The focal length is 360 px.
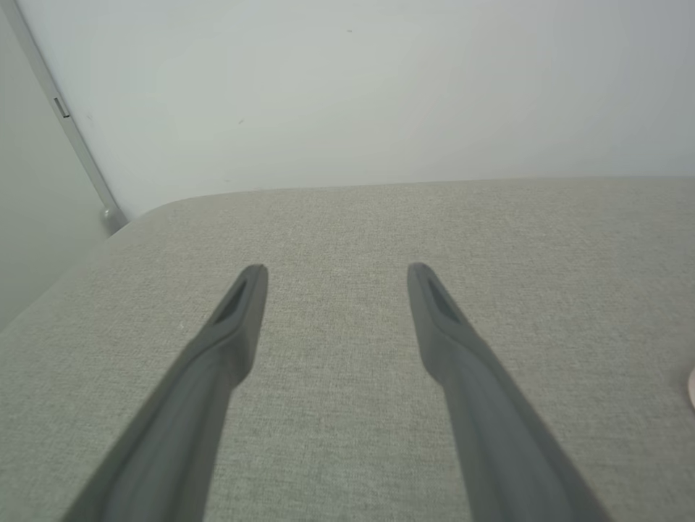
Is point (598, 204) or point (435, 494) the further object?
point (598, 204)

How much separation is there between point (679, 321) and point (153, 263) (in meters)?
0.420

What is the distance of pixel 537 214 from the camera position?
0.330 m

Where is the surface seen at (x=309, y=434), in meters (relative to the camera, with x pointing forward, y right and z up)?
(0.188, -0.020, -0.091)

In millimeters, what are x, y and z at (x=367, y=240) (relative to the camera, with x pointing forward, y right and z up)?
(327, 19, 19)

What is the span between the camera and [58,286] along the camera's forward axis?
1.166 ft

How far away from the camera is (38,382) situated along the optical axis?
0.244 m

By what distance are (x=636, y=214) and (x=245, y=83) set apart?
57.5 cm

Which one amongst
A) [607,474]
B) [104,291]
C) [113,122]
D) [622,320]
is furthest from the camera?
[113,122]

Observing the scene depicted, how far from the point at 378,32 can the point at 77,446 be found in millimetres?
579

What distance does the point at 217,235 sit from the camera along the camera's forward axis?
0.375 m

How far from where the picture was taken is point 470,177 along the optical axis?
622mm

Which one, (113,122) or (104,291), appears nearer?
(104,291)

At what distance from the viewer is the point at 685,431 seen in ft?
0.537

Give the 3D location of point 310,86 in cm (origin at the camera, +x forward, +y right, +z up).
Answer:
(57.2, -6.1, 28.7)

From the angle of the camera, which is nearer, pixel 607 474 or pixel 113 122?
pixel 607 474

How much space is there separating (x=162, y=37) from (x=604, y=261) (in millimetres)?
687

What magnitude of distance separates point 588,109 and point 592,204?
0.961ft

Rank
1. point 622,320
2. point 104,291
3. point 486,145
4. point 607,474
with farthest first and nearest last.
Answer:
point 486,145
point 104,291
point 622,320
point 607,474

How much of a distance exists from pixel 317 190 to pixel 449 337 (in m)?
0.408

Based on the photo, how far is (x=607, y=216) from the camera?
314 millimetres

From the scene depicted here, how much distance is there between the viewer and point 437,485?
16.4 cm

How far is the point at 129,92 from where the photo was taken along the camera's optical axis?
626mm
